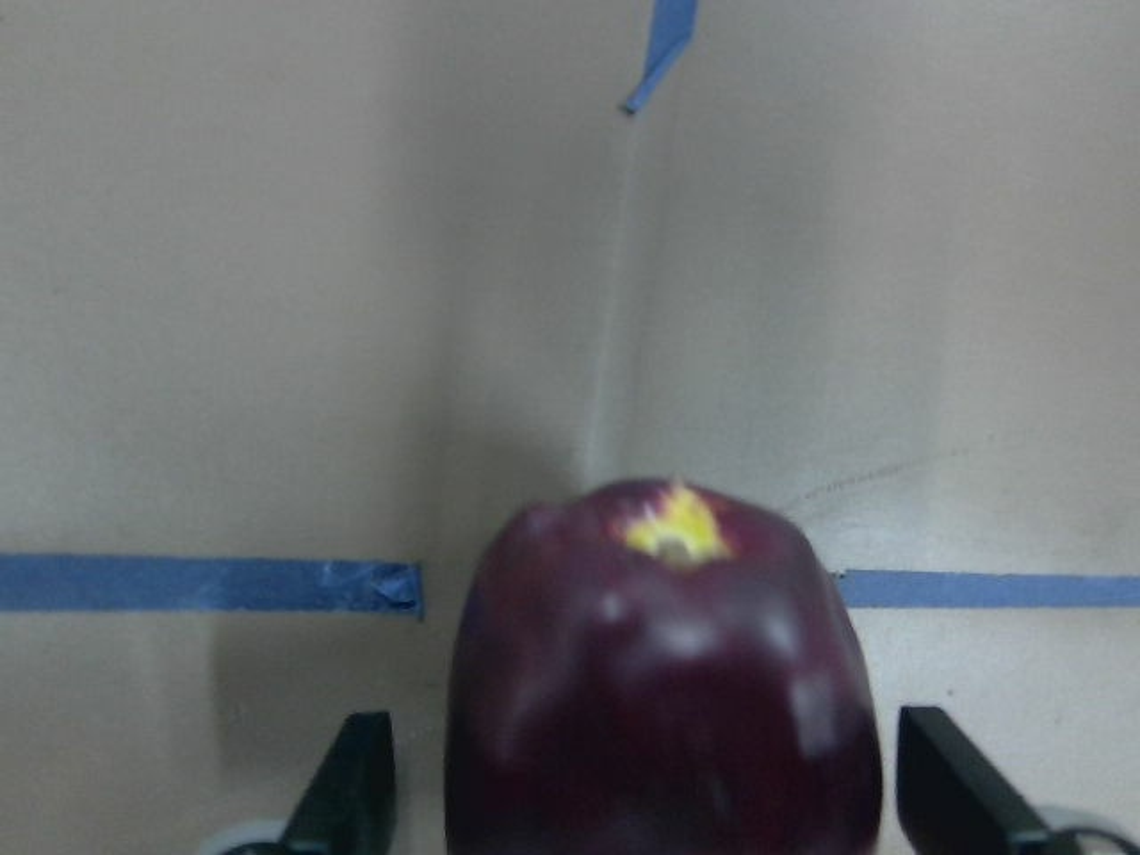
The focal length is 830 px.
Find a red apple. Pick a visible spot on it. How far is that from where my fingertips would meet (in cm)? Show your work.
Where the fingertips would meet: at (638, 727), depth ≈ 16.0 cm
Red apple: at (663, 695), depth ≈ 14.3 cm
Ahead = object depth - fingertip depth = 14.3 - 16.0 = -1.7 cm
Right of the fingertips ≈ 0.3 cm
Down from the fingertips ≈ -1.2 cm
Straight-line distance = √(ahead² + right² + down²) = √((-1.7)² + 0.3² + (-1.2)²) = 2.1 cm
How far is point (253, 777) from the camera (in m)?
0.16
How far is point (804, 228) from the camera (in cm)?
19.2
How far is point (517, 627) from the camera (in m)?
0.15
